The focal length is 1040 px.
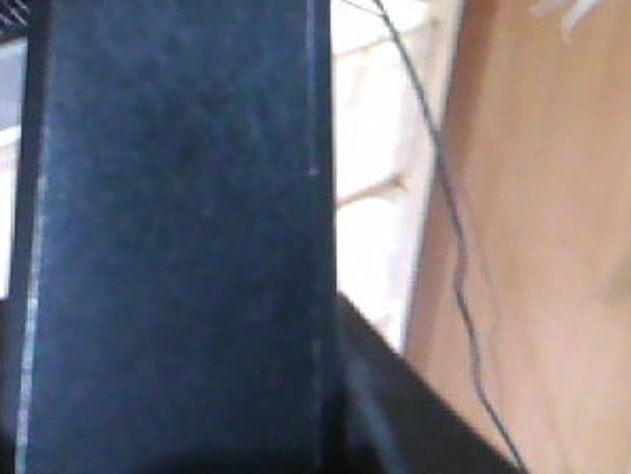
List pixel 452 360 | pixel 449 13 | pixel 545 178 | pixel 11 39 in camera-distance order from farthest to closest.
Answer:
pixel 452 360, pixel 545 178, pixel 449 13, pixel 11 39

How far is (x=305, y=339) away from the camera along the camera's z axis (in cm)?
10.0

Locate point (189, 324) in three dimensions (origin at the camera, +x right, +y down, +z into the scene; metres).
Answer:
(-0.012, 0.008, 0.097)

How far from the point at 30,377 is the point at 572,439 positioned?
101.8 centimetres

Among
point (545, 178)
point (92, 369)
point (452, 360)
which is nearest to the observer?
point (92, 369)

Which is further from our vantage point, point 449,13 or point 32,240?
point 449,13

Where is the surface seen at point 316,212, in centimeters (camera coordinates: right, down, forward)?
(0.0, -0.2, 10.2)

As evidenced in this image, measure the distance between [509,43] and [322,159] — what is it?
32.36 inches

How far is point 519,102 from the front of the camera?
90.9 cm

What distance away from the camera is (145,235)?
0.10m

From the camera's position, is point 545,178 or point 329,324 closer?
point 329,324

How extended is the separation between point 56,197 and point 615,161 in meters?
0.82

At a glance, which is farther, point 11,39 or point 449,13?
point 449,13

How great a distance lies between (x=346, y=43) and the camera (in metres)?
0.75

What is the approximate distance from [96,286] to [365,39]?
675 mm

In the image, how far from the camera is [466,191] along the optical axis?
95.4 centimetres

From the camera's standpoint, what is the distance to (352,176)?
83.9 centimetres

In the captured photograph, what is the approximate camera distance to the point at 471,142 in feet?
3.10

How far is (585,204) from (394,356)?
822mm

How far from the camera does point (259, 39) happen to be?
0.10m

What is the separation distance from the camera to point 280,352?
0.324 ft

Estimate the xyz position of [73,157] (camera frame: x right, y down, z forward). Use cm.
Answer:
(-2.3, -0.7, 9.7)
